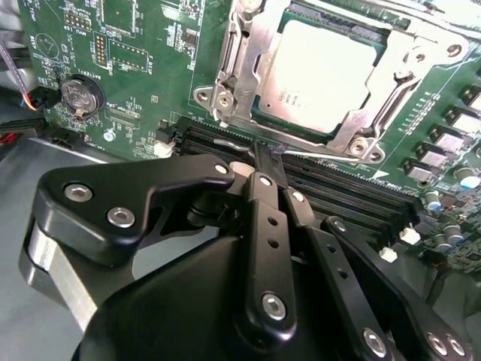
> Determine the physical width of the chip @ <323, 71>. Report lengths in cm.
4.3 cm, roughly.
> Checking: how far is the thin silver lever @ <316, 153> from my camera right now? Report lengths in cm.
Estimated at 16.0 cm.
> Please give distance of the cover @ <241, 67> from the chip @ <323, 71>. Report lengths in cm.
Just about 3.5 cm.
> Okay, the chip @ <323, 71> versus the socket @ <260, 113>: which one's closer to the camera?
The chip is closer.
